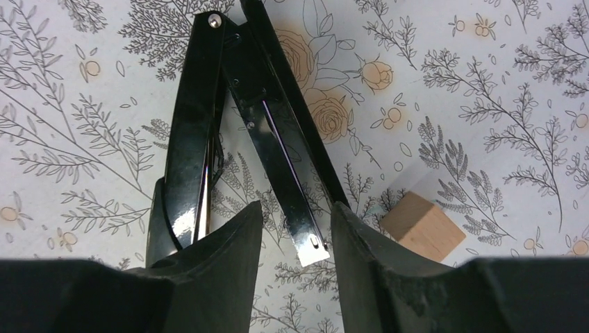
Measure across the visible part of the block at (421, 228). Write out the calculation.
True size ≈ 4.0 cm
Edge pixels: (397, 205), (448, 254)
Apparent size = √((448 - 397)² + (254 - 205)²) = 71 px
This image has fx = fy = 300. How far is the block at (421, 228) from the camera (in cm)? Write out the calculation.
Distance = focal length × true size / apparent size = 300 × 4.0 / 71 = 16.9 cm
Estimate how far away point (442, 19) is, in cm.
17.4
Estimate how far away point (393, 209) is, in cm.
19.2
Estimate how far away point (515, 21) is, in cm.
17.9
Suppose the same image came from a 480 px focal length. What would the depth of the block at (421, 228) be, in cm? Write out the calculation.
Distance = focal length × true size / apparent size = 480 × 4.0 / 71 = 27.0 cm
